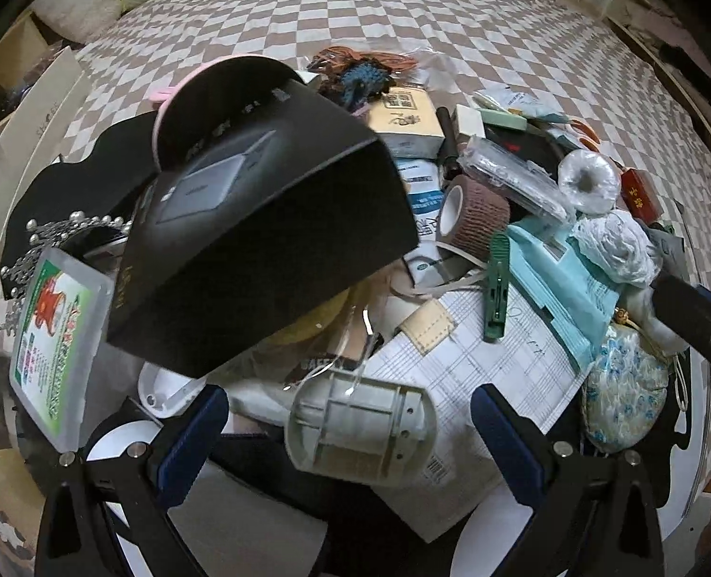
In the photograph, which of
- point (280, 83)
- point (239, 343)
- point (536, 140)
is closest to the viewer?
point (239, 343)

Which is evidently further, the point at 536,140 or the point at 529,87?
the point at 529,87

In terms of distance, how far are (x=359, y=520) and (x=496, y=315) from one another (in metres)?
0.13

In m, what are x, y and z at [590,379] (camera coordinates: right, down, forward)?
(0.152, 0.055, 0.135)

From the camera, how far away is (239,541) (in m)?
0.08

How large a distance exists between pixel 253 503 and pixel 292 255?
0.366 ft

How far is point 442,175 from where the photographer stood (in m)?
0.17

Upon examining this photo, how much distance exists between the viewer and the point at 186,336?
3.05 inches

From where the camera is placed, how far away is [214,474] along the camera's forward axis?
106mm

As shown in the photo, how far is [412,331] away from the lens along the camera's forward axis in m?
0.14

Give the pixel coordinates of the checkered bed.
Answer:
(444, 36)

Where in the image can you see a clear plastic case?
[359,433]

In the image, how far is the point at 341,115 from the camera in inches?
2.74

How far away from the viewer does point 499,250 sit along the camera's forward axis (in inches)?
4.78

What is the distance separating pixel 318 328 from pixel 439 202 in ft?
0.36

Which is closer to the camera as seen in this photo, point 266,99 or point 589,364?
point 266,99

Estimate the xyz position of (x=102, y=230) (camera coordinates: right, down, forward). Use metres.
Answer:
(-0.178, -0.045, 0.145)

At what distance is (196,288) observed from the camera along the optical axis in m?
0.07

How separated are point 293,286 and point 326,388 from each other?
0.06 meters
